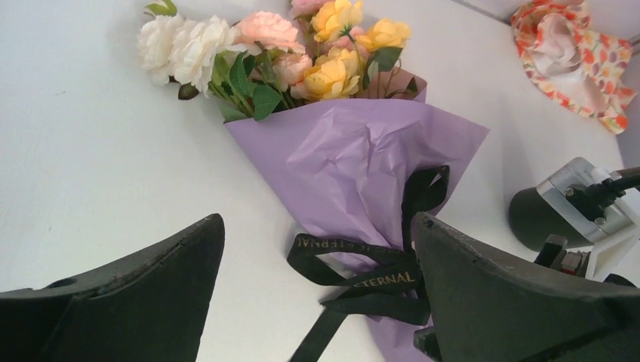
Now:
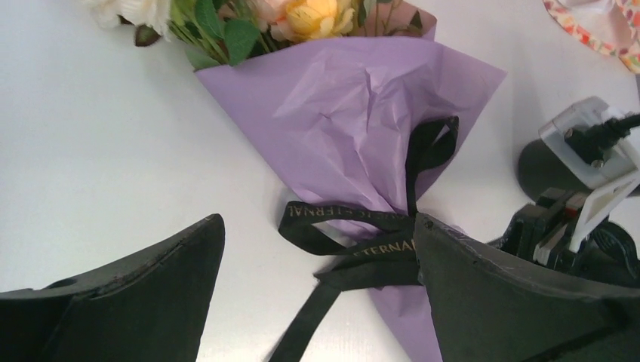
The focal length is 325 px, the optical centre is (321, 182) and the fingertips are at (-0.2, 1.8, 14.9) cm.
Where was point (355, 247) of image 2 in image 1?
[356, 278]
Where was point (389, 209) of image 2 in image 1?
[386, 244]
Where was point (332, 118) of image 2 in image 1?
[337, 163]
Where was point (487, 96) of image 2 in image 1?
[474, 149]
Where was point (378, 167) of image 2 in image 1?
[377, 208]
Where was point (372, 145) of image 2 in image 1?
[372, 188]
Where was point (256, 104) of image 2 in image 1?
[274, 150]
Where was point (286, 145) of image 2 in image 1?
[297, 185]
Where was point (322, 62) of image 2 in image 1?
[330, 118]
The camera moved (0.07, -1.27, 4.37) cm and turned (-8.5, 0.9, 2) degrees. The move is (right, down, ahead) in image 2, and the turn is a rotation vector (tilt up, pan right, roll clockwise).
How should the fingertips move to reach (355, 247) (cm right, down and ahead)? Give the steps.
Same point in image 1: (356, 278)
Lens distortion: small
With the camera's turn undone = (356, 278) rotated by (8.5, -0.9, -2) degrees = (352, 226)
Parallax in y = 226 - 247 = -21 px
Pixels from centre = 226 - 182 = 44 px
Depth = (focal length · move down - pixels from centre · move ahead) / parallax = (325 · (-1.27) - 44 · 4.37) / (-21) = (-412.75 - 192.28) / (-21) = -605.03 / (-21) = 28.8 cm
Right of the camera = (x - centre x) · depth / focal length = (355 - 321) · 28.8 / 325 = 3.0 cm
Down from the camera = (y - centre y) · depth / focal length = (247 - 182) · 28.8 / 325 = 5.8 cm
Offset = (right, down, depth) - fingertips = (3.0, 5.8, 28.8) - (-0.2, 1.8, 14.9) = (3.2, 4.0, 13.9) cm
Between the fingers? no
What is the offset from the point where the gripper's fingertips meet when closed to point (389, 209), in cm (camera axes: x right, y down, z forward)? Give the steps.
Same point in image 1: (386, 244)
Lens distortion: small
With the camera's turn undone = (386, 244) rotated by (8.5, -0.9, -2) degrees = (381, 193)
Parallax in y = 193 - 209 = -16 px
Pixels from centre = 193 - 182 = 11 px
Depth = (focal length · move down - pixels from centre · move ahead) / parallax = (325 · (-1.27) - 11 · 4.37) / (-16) = (-412.75 - 48.07) / (-16) = -460.82 / (-16) = 28.8 cm
Right of the camera = (x - centre x) · depth / focal length = (389 - 321) · 28.8 / 325 = 6.0 cm
Down from the camera = (y - centre y) · depth / focal length = (209 - 182) · 28.8 / 325 = 2.4 cm
Offset = (right, down, depth) - fingertips = (6.0, 2.4, 28.8) - (-0.2, 1.8, 14.9) = (6.2, 0.6, 13.9) cm
Between the fingers? no
